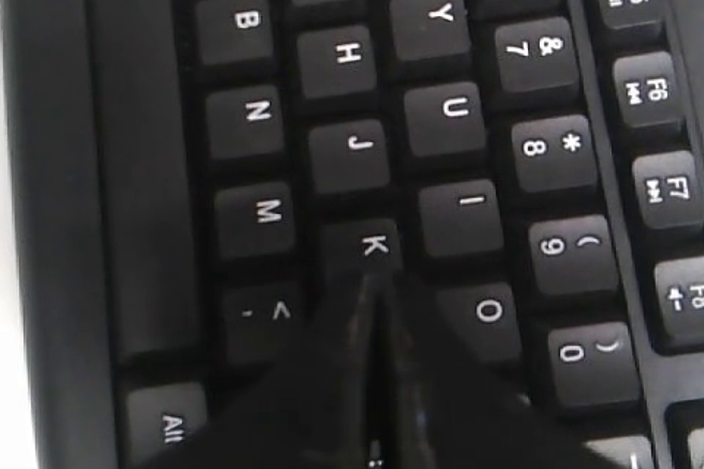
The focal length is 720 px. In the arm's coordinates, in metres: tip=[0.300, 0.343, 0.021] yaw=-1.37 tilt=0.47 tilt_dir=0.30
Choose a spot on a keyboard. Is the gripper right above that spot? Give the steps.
Keyboard: pixel (308, 60)
Spot straight below the gripper: (378, 349)
Offset right in the picture ≈ -0.015 m
Offset up in the picture ≈ 0.055 m
Picture right, in the arm's axes = (cos(yaw), sin(yaw)) = (cos(-1.37), sin(-1.37)) = (0.199, -0.980)
Picture up, in the arm's axes = (-sin(yaw), cos(yaw)) = (0.980, 0.199)
Move = offset right × picture right + offset up × picture up = -0.015 × (0.199, -0.980) + 0.055 × (0.980, 0.199) = (0.051, 0.026) m
New position = tip + move = (0.300, 0.343) + (0.051, 0.026) = (0.351, 0.369) m
Distance to move = √(0.051² + 0.026²) = 0.057 m
Lined up (within 0.02 m)? 0.057 ≥ 0.02, so no
